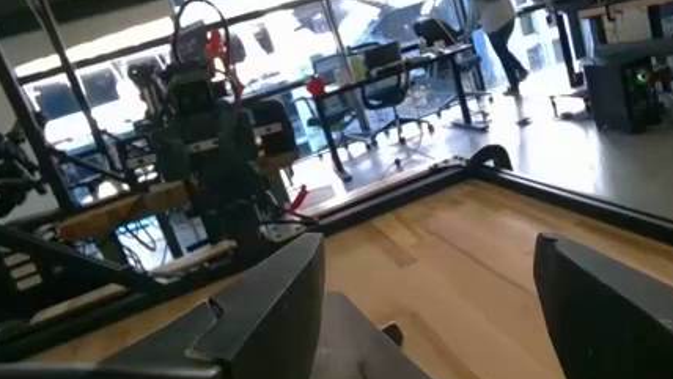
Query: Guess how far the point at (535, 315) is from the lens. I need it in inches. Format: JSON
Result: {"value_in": 16.7}
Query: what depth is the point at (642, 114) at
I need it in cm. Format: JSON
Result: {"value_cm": 315.5}
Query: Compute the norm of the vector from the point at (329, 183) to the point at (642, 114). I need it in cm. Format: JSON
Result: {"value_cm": 225.0}
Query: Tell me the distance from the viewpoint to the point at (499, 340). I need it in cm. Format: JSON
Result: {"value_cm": 41.0}
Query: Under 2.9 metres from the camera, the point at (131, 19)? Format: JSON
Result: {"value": false}
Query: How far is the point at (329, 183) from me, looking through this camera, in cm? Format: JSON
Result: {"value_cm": 394.0}
